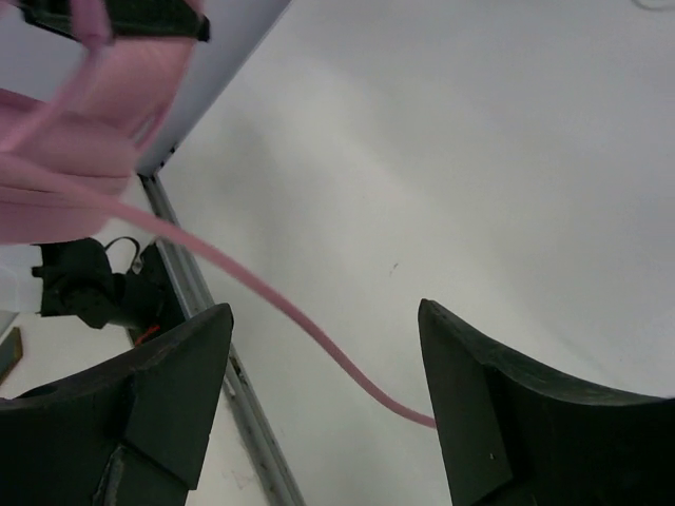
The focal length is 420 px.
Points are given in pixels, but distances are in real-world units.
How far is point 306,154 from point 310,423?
0.927 feet

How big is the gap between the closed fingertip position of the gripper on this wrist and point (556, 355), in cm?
19.8

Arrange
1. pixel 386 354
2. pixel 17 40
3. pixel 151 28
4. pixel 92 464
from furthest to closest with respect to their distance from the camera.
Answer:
pixel 17 40, pixel 386 354, pixel 151 28, pixel 92 464

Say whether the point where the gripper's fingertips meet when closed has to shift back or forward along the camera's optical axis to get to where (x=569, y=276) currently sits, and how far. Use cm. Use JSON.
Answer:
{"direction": "forward", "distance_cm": 13.3}

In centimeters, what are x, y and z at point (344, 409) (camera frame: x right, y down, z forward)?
(0.4, 12.8, 34.8)

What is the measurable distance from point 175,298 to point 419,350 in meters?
0.329

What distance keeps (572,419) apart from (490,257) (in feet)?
0.921

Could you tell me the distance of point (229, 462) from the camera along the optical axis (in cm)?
39.8

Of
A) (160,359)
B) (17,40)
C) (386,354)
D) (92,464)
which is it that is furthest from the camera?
(17,40)

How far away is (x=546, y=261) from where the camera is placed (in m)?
0.293

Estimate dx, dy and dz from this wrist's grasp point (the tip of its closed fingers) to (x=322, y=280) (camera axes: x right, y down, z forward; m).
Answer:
(-0.012, 0.005, 0.254)

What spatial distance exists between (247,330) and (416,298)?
0.193m

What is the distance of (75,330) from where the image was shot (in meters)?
0.654

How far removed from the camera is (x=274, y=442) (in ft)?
1.240

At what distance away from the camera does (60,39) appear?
54.3 cm

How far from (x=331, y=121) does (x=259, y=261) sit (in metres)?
0.175

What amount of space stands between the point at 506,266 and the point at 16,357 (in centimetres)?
81.7

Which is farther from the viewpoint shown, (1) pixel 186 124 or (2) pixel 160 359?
(1) pixel 186 124

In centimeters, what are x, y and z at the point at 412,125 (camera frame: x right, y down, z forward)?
(7.0, -12.4, 39.7)

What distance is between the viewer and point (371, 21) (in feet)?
1.562

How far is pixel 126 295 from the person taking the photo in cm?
48.0

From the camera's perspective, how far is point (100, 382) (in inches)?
3.04

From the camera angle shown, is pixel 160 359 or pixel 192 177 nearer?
pixel 160 359

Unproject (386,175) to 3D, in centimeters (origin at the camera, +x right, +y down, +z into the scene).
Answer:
(4.5, -7.7, 39.7)

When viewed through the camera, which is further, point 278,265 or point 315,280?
point 278,265

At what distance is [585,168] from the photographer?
29.7 centimetres

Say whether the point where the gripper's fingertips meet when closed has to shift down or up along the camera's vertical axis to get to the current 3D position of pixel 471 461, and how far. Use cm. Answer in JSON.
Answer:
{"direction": "down", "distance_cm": 2.5}
